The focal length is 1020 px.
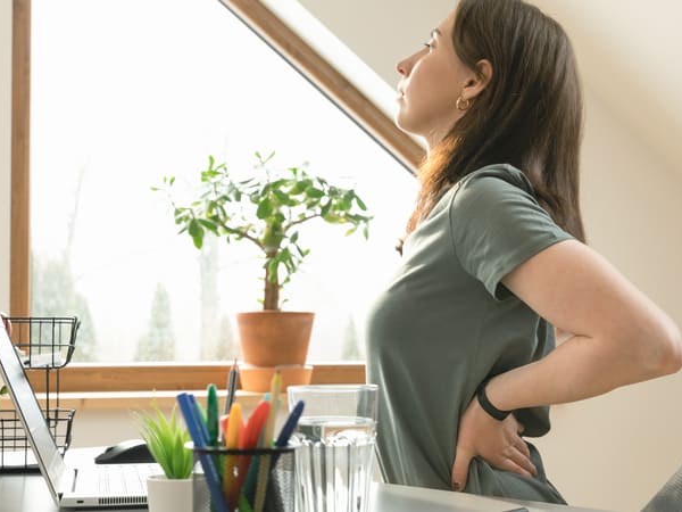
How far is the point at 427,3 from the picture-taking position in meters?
3.00

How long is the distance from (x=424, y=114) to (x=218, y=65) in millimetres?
1650

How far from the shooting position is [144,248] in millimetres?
3060

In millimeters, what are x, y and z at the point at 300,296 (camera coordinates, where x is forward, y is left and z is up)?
(3141, 124, -124)

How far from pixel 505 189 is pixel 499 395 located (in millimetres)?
262

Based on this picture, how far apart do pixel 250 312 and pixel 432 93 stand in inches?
56.4

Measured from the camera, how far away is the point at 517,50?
151 centimetres

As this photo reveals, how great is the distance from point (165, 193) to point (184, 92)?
319 mm

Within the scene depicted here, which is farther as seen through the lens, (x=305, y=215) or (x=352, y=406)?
(x=305, y=215)

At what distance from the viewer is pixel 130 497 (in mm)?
1126

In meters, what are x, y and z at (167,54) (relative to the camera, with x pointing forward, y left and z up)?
(3.10, 0.53, 0.61)

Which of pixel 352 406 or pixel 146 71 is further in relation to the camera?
pixel 146 71

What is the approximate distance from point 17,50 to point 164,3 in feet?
1.53

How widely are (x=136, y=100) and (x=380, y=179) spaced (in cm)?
79

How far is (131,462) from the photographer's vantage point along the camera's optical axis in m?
1.53

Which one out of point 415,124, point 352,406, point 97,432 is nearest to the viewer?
point 352,406

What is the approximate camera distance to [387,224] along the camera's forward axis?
3244mm

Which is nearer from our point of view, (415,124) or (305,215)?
(415,124)

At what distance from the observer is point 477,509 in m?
1.09

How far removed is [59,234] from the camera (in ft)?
9.80

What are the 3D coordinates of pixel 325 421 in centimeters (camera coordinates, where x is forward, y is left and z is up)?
(92, 1, -15)

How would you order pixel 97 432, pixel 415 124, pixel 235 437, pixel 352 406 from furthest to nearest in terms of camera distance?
pixel 97 432 → pixel 415 124 → pixel 352 406 → pixel 235 437

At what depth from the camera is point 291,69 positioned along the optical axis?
10.5 feet
